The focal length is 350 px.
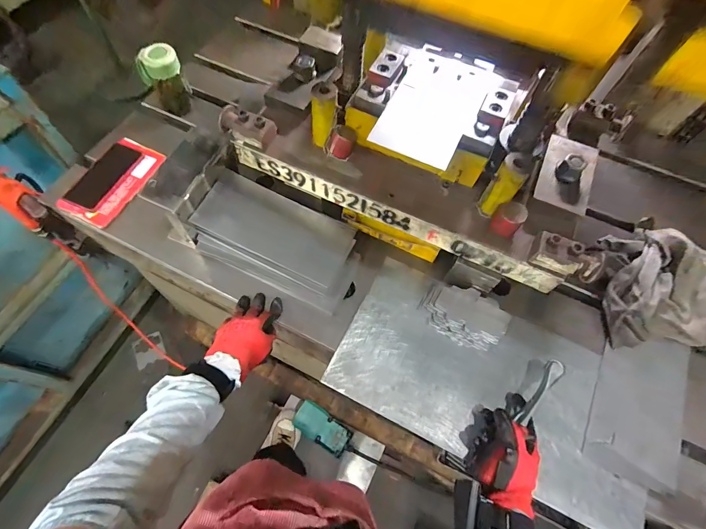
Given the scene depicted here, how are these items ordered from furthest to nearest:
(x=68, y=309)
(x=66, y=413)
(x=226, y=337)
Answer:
(x=66, y=413), (x=68, y=309), (x=226, y=337)

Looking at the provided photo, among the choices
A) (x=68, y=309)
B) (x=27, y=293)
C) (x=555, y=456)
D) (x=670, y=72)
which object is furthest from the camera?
(x=68, y=309)

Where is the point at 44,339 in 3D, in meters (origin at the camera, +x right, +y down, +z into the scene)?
(-1.039, 0.253, 1.150)

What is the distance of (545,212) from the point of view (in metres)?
0.579

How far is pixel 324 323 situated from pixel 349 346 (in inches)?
2.31

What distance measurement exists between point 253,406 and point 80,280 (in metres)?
0.750

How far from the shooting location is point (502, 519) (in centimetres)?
42.2

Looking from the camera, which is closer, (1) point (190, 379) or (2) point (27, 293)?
(1) point (190, 379)

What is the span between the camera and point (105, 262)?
4.263 ft

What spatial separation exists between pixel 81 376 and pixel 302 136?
1402 mm

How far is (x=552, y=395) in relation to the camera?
565mm

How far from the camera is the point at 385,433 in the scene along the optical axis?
1207 millimetres

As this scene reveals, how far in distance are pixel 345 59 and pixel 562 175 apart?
399 millimetres

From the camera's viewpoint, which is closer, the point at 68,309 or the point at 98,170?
the point at 98,170

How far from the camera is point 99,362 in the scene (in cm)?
141.4

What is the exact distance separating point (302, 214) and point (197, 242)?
0.196m

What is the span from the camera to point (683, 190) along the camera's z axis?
2.633 ft

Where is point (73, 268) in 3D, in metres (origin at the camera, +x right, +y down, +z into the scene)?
(-0.907, 0.014, 1.119)

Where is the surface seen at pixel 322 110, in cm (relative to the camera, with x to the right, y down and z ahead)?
(-4.7, -23.6, 55.2)

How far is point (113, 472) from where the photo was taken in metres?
0.320

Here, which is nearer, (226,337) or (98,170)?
(226,337)

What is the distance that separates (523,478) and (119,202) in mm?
825

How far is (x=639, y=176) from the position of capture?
824 millimetres
